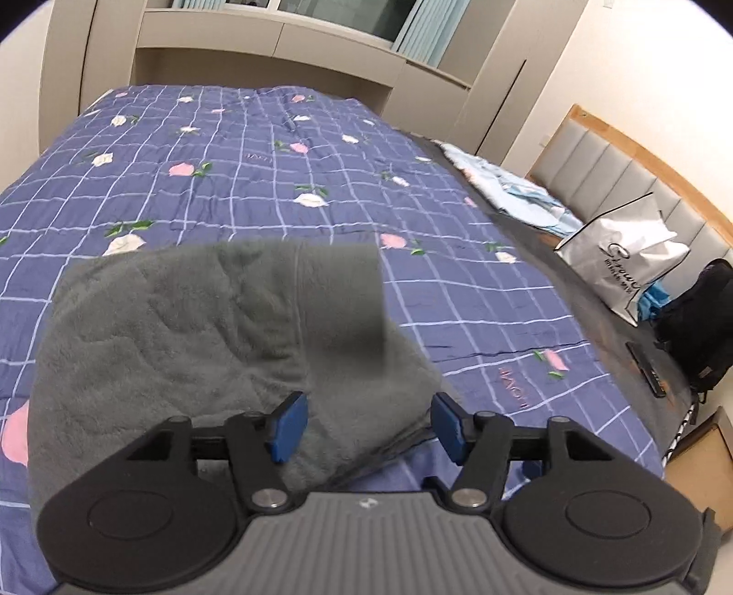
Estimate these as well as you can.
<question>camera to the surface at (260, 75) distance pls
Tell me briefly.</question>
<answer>About 138.1 centimeters from the camera.</answer>
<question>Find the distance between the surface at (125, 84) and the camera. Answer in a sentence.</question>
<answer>That's 99.3 centimeters.</answer>
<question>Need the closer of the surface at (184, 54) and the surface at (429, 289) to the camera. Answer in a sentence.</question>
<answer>The surface at (429, 289) is nearer the lens.</answer>
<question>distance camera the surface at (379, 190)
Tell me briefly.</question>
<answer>Maybe 60.0 centimeters.</answer>
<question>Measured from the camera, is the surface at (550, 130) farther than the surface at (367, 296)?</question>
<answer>Yes.</answer>
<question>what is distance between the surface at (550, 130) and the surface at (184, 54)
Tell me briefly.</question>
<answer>Roughly 222.8 centimeters in a straight line.</answer>
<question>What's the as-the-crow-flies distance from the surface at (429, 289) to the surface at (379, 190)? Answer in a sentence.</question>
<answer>That's roughly 27.8 centimeters.</answer>
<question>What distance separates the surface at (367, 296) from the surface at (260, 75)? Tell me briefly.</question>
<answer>Estimated: 181.7 centimeters.</answer>
